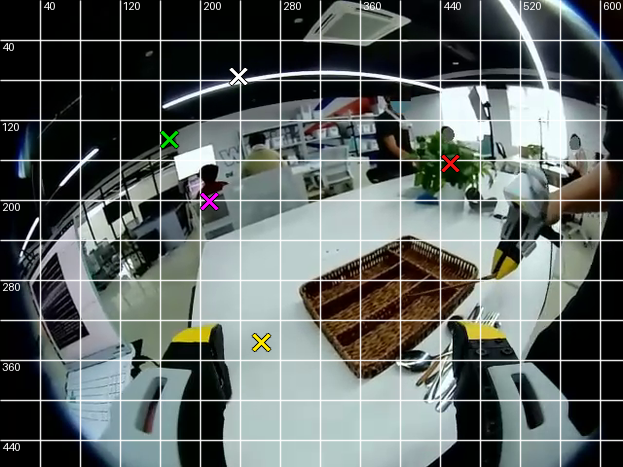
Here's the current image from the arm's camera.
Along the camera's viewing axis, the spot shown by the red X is 0.676 meters out.
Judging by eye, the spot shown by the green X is 3.251 meters from the camera.
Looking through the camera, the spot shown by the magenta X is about 1.601 meters away.
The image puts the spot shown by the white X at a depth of 2.754 meters.
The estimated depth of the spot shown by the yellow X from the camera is 0.378 meters.
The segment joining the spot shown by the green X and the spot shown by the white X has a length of 2.185 meters.
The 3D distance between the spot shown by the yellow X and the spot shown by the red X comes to 0.860 meters.
